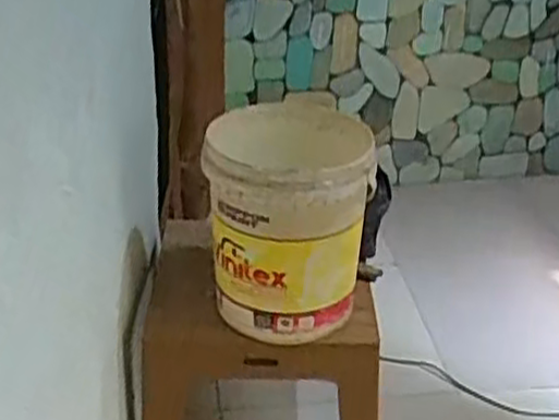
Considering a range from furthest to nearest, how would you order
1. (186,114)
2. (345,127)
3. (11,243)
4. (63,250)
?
1. (186,114)
2. (345,127)
3. (63,250)
4. (11,243)

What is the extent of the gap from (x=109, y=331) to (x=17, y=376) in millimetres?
369

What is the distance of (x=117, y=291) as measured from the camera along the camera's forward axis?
4.806 feet

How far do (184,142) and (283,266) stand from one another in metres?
0.574

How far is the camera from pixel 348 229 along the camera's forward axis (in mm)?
1510

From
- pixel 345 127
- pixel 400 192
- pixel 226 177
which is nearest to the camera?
pixel 226 177

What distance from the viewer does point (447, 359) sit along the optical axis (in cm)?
220.7

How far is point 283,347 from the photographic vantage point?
1583 millimetres

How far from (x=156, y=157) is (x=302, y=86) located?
945mm

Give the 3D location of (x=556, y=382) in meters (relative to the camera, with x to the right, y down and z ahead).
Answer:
(0.726, 0.452, 2.215)

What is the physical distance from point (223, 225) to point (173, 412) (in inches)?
22.44

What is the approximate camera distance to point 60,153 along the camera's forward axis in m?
1.135

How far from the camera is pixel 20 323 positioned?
109.0 centimetres

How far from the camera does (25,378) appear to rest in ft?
3.613

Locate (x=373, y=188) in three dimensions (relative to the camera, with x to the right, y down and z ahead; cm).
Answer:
(16.3, -3.8, 147.0)

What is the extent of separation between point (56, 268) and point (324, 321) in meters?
0.548

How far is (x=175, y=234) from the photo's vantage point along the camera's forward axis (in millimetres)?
1850

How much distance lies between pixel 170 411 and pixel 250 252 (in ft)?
1.784

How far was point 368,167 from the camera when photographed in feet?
4.568

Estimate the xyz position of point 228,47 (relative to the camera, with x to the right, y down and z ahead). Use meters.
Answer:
(-0.143, -0.454, 2.369)

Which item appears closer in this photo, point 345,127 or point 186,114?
point 345,127

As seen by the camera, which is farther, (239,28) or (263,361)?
(239,28)

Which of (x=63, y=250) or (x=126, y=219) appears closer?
(x=63, y=250)
